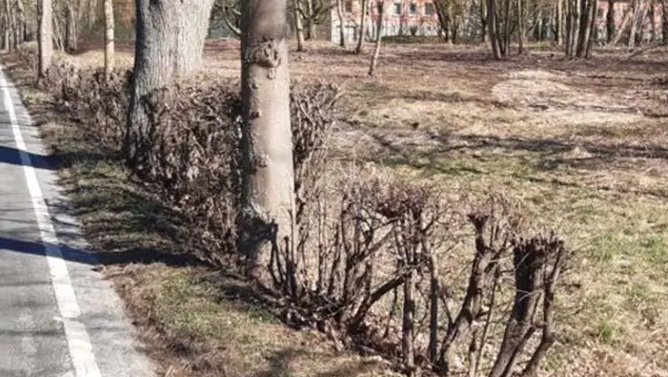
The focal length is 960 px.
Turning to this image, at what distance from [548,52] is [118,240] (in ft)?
103

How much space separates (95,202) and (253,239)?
12.5 feet

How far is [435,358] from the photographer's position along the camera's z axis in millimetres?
4824

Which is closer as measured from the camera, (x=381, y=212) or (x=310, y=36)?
(x=381, y=212)

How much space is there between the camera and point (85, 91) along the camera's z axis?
55.5ft

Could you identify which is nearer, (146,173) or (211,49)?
(146,173)

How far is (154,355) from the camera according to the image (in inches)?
207

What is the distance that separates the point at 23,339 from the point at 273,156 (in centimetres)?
182

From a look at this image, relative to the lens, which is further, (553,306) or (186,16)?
(186,16)

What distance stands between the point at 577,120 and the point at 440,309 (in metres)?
11.2

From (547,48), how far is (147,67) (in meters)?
32.4

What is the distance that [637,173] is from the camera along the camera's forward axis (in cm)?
1232

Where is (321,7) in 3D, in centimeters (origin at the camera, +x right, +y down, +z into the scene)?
(-60, -878, 4623)

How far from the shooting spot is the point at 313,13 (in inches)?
1782

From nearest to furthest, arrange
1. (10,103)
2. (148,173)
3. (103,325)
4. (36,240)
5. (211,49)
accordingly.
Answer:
(103,325), (36,240), (148,173), (10,103), (211,49)

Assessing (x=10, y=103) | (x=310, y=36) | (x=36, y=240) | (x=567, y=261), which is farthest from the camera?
(x=310, y=36)

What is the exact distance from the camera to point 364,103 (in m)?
18.3

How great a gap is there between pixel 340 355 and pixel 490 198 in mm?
1103

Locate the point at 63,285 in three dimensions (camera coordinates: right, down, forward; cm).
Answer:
(-185, 66, 670)

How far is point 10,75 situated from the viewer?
118ft

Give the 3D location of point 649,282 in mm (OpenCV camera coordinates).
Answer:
(2475, 736, 7607)

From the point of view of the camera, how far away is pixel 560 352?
19.1ft

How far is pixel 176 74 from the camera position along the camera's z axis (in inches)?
428
